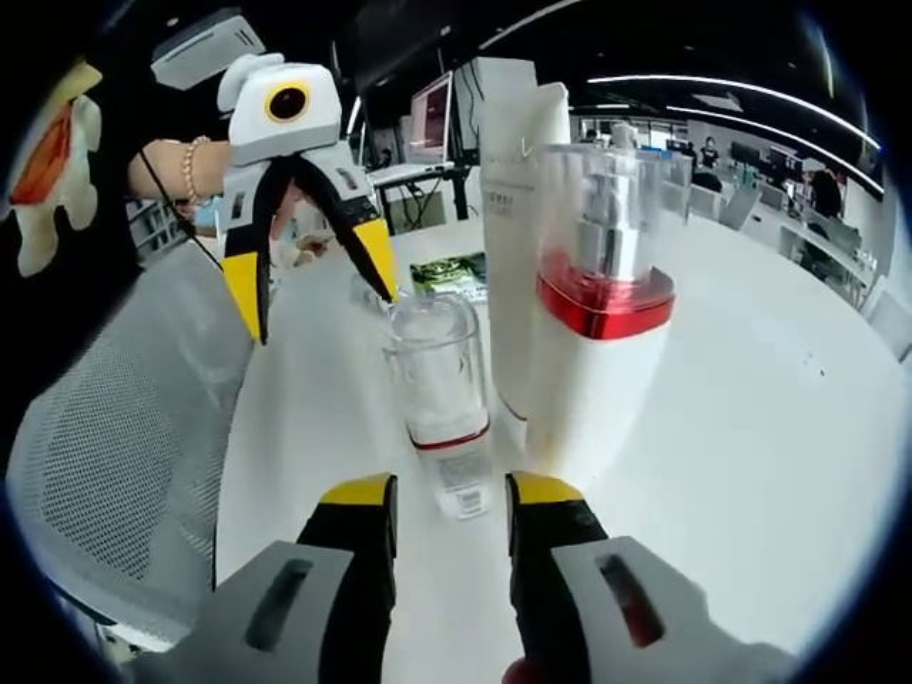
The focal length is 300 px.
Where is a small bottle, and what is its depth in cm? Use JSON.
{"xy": [438, 395], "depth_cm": 8.5}
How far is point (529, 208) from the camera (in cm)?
9.8
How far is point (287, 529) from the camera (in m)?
0.144
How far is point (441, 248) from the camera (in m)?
0.507
